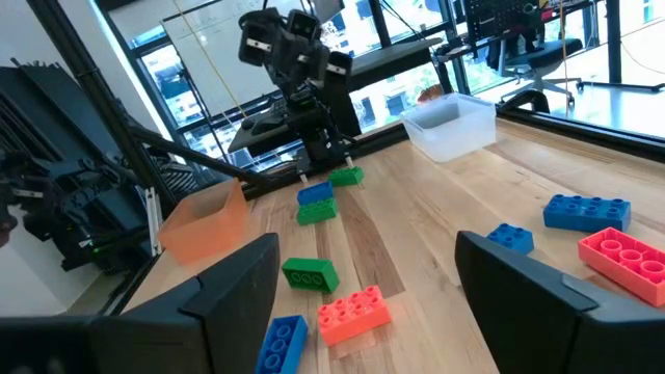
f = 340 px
Q1. If the green block located at (310, 273) were moved halfway toward the red block located at (629, 261), would it then be right of the red block located at (629, 261) in the camera's view?
A1. no

Q2. Is the blue block located at (578, 213) closer to the image's left edge than to its right edge?
A2. no

Q3. In the horizontal range covered by the blue block located at (578, 213) and the green block located at (310, 273), is the blue block located at (578, 213) at the left or right end?
A3. right

Q4. A laser rangefinder at the camera fires one pulse that strikes both the green block located at (310, 273) and the red block located at (629, 261). Does the reflection off the green block located at (310, 273) come back earlier?
A4. no

